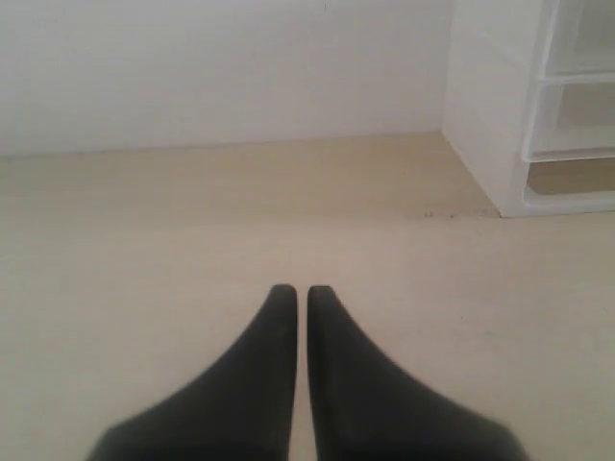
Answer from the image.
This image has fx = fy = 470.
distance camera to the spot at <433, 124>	0.67 m
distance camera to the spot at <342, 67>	0.63 m
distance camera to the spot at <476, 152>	0.54 m
